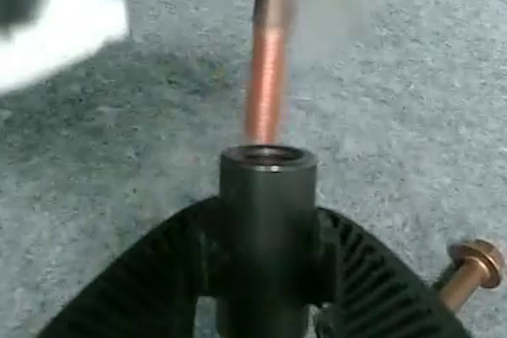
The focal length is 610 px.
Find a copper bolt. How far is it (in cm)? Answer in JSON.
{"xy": [480, 262], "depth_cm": 22.7}
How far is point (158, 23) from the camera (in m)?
0.34
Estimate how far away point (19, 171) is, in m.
0.25
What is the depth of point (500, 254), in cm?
22.9
